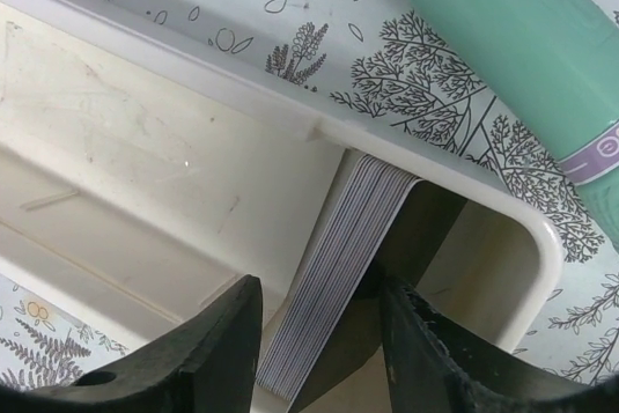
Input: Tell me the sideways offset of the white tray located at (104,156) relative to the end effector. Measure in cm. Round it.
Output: left: 9 cm
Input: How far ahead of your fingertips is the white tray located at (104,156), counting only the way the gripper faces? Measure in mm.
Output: ~74 mm
